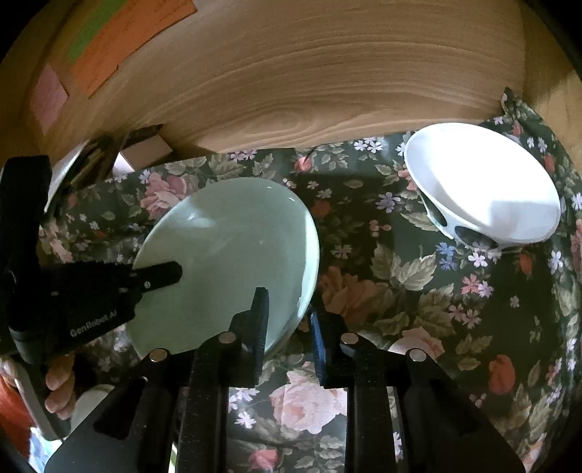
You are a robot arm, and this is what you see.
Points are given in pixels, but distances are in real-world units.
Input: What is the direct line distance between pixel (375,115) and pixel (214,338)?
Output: 0.229 m.
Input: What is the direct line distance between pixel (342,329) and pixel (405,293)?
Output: 0.073 m.
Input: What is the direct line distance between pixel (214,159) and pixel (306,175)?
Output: 0.097 m.
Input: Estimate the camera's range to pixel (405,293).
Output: 0.129 m.
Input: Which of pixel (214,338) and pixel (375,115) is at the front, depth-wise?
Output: Pixel (214,338).
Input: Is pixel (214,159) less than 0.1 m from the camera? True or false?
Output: False.
